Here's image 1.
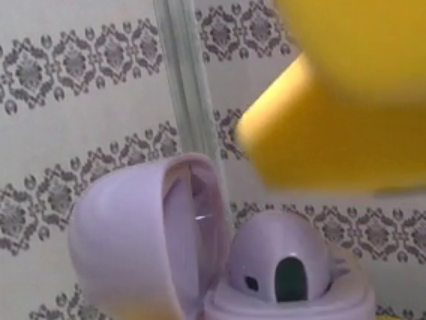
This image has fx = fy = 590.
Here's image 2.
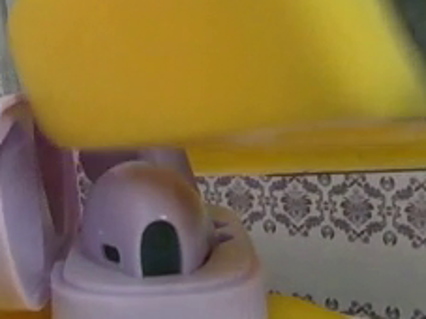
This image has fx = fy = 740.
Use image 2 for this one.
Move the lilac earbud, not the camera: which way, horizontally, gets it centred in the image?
Right
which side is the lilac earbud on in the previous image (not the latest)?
Right
